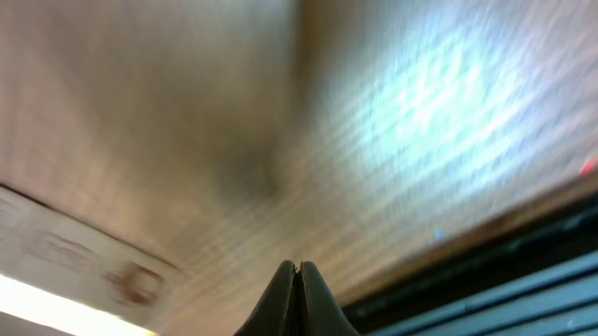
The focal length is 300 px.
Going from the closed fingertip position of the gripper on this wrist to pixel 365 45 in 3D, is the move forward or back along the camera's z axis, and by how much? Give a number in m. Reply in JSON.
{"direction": "back", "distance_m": 0.017}

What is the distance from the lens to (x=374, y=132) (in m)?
0.094

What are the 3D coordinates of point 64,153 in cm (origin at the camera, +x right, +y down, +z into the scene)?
(-8.2, -0.5, 10.6)

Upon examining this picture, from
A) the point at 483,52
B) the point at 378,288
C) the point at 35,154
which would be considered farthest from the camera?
the point at 378,288

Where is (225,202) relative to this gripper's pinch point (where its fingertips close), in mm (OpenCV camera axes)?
(-27, -21, 22)

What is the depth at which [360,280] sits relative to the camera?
14.3 centimetres

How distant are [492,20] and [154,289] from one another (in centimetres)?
16.1

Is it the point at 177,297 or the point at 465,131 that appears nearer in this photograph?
the point at 465,131

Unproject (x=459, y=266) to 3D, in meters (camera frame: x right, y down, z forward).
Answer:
(0.071, 0.044, 0.131)

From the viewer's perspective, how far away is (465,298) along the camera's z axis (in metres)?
0.136

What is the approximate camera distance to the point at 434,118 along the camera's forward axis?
0.089 m

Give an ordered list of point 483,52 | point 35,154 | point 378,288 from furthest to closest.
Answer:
point 378,288, point 35,154, point 483,52

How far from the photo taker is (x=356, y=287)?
14.7 centimetres

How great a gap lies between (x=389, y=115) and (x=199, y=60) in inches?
2.22

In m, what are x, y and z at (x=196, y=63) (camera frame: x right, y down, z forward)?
(-0.028, -0.029, 0.084)

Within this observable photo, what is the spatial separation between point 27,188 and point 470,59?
16.1 cm

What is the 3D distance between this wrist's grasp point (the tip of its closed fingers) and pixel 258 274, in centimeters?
5.6

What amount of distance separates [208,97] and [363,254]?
0.090 metres

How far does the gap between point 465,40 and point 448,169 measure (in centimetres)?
4.2

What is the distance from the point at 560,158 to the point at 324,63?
0.266 ft

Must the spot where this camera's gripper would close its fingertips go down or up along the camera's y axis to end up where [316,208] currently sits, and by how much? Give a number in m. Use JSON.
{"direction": "up", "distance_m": 0.019}

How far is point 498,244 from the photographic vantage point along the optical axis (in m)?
0.120

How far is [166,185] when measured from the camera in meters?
0.113

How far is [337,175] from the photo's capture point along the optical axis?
0.105 meters

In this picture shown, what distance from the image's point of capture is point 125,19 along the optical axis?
78mm

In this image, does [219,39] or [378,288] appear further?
[378,288]

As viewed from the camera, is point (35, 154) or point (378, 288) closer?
point (35, 154)
